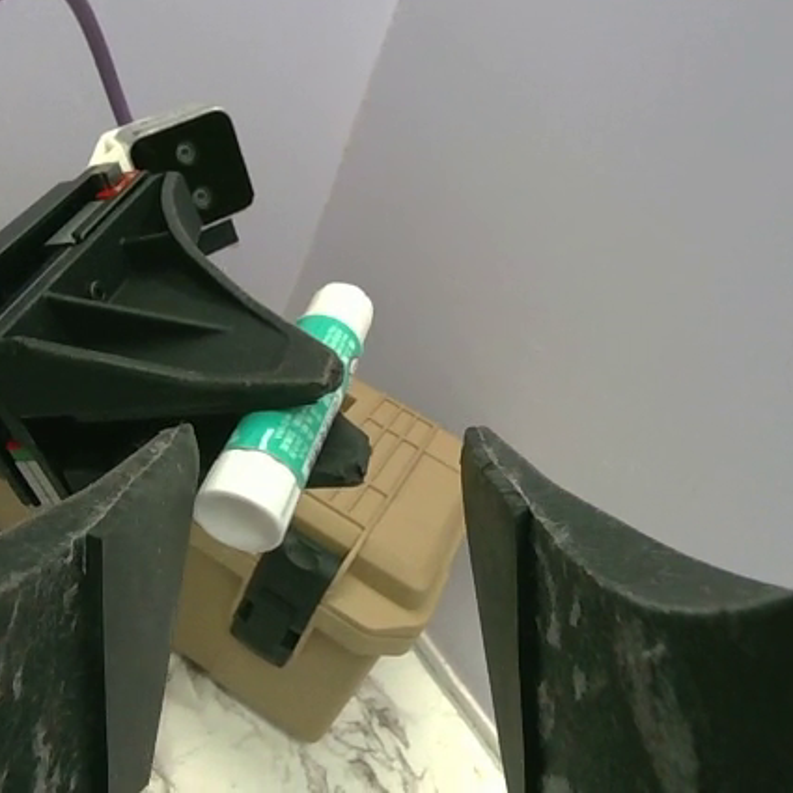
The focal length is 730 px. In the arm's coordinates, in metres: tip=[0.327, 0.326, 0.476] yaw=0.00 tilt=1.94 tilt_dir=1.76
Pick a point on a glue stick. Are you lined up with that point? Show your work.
Glue stick: at (247, 502)
Going straight down, the gripper lands at: (315, 482)
Gap right in the image ≈ -0.012 m
Gap up in the image ≈ -0.010 m
Image right, in the arm's axes = (cos(yaw), sin(yaw)) = (cos(0.00), sin(0.00)) = (1.000, 0.000)
Image up, in the arm's axes = (-sin(yaw), cos(yaw)) = (0.000, 1.000)
Move = gap right × image right + gap up × image up = -0.012 × (1.000, 0.000) + (-0.010) × (0.000, 1.000) = (-0.012, -0.010) m
Target = tip + move = (0.327, 0.326) + (-0.012, -0.010) = (0.315, 0.316) m
Length of the move = √((-0.012)² + (-0.010)²) = 0.016 m
Lined up (within 0.02 m)? 0.016 < 0.02, so yes
